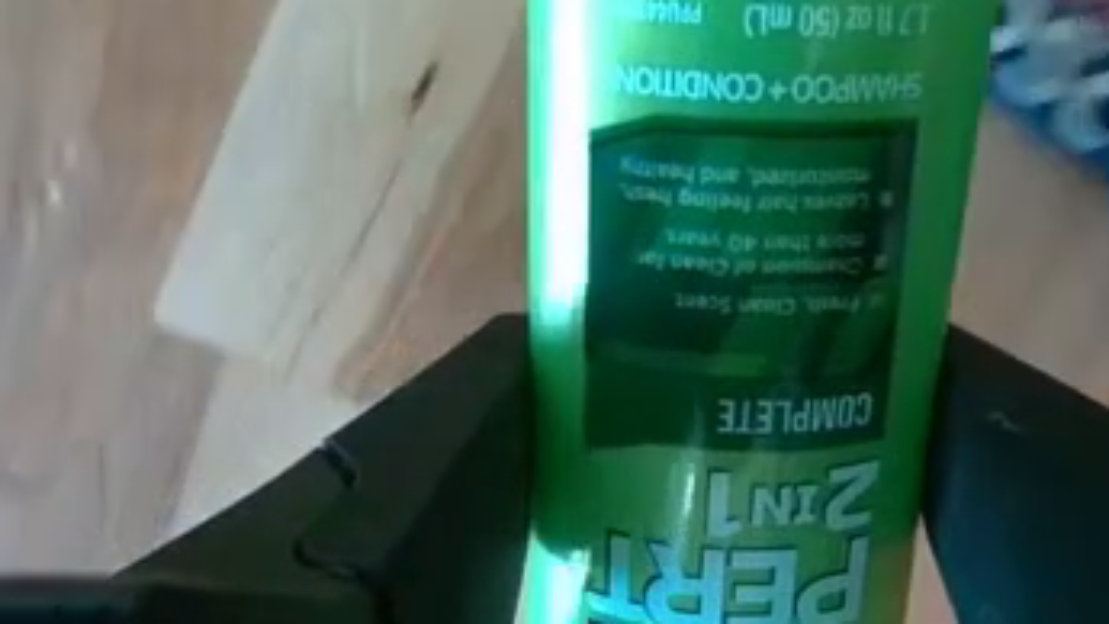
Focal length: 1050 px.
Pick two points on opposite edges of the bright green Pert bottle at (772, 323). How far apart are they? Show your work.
Actual size ≈ 3.4 cm
Edge pixels: (533, 322), (944, 324)
Size in the image = √((944 − 533)² + (324 − 322)²) = 411 px
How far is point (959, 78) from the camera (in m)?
0.080
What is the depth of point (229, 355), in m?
0.127
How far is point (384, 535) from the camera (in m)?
0.063
